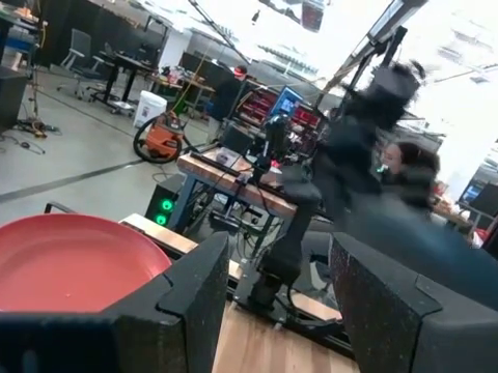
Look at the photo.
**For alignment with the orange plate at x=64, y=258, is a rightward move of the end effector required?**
no

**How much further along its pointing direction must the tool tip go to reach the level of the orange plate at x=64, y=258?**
0.232 meters

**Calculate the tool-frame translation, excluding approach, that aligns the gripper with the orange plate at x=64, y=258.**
left 0.225 meters; down 0.148 meters

